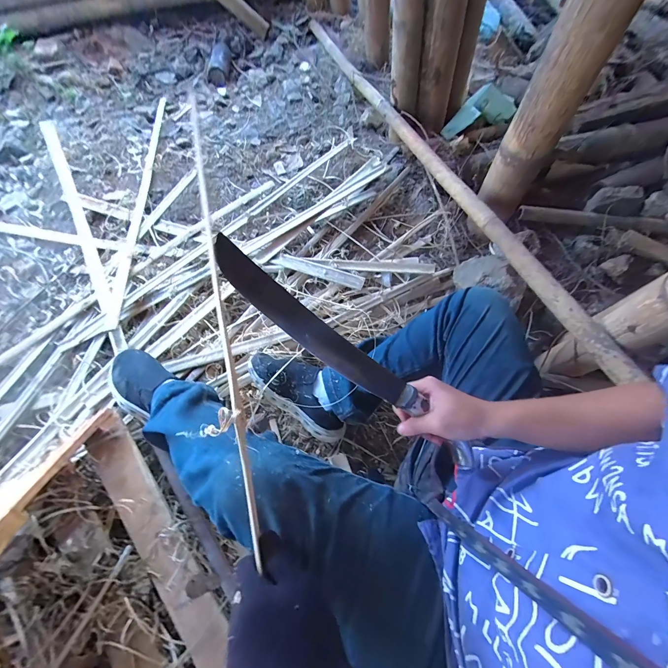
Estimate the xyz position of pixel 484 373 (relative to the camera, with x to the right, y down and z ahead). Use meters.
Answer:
(0.258, 0.067, 0.525)

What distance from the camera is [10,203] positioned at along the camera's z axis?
95.6cm

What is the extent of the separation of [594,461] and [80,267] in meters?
1.170

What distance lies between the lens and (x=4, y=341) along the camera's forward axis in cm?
79.5

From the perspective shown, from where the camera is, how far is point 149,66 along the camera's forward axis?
125.5cm

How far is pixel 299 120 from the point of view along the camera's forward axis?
3.900ft

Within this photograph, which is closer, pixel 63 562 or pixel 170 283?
pixel 63 562

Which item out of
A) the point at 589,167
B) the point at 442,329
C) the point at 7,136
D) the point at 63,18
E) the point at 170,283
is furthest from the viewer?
the point at 63,18

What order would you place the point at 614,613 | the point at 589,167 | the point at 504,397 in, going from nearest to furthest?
the point at 614,613, the point at 504,397, the point at 589,167

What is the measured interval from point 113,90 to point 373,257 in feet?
4.210

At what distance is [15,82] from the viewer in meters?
1.172

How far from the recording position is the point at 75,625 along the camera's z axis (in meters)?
0.526

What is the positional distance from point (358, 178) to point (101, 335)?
81.6 cm

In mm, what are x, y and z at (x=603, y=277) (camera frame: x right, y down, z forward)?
(718, -150, 813)

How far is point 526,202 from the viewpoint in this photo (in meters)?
0.912

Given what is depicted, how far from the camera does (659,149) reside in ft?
2.993

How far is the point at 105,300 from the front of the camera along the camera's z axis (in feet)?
2.538

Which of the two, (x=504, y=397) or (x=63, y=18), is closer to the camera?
(x=504, y=397)

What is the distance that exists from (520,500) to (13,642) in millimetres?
877

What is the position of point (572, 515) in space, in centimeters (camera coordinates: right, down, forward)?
(21.1, 16.0, 27.0)

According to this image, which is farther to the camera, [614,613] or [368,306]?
[368,306]

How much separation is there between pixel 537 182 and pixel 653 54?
2.297 feet

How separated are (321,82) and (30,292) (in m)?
1.265
